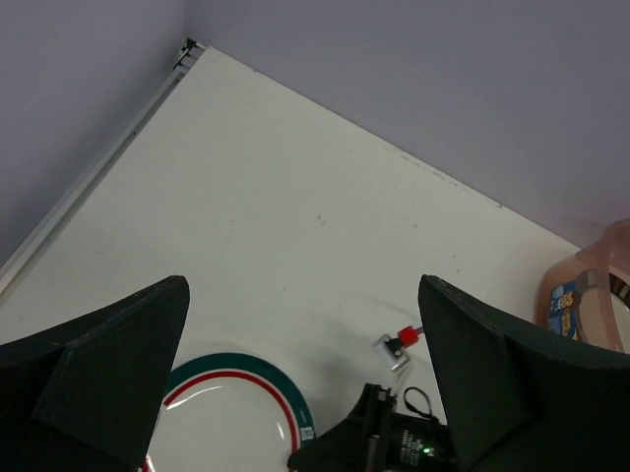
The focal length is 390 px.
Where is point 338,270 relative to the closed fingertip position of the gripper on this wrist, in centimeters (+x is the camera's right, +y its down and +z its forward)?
(3.6, 2.9, 42.9)

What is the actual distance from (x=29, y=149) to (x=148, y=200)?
0.469 ft

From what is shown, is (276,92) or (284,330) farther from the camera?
(276,92)

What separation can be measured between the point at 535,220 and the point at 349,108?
45.3 centimetres

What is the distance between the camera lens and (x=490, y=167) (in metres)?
0.720

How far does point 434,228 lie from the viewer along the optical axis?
689 mm

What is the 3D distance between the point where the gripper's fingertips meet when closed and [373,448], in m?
0.290

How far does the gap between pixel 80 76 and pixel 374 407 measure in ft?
1.598

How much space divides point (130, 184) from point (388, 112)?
444 millimetres

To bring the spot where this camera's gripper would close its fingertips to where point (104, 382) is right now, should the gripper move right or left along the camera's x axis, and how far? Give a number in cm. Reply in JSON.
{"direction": "left", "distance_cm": 4.5}

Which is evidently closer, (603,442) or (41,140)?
(603,442)

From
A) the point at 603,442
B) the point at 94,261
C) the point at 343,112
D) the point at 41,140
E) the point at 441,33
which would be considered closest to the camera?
the point at 603,442

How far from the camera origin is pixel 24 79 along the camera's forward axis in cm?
35.7

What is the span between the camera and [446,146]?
710 mm

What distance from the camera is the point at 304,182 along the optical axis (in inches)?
24.64

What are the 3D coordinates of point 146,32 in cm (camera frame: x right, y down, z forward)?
(-24.0, -29.2, 53.3)

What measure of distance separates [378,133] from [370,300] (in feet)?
1.093

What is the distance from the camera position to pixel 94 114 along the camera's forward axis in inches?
19.41

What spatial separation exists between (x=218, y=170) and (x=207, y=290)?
0.189 metres

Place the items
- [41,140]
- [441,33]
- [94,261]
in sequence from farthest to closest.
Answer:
[441,33] → [94,261] → [41,140]

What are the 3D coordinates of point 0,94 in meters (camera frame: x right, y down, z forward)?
(-0.283, -0.131, 0.340)

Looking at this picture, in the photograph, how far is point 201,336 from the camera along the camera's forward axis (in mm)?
467

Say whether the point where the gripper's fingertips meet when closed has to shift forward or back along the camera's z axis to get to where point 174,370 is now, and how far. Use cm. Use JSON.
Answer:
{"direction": "forward", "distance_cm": 28.6}

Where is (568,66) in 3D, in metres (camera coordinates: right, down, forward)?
(0.355, -0.247, 0.537)

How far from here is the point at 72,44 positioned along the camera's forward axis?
0.400 metres

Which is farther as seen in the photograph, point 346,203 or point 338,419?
point 346,203

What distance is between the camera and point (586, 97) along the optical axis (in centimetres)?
56.4
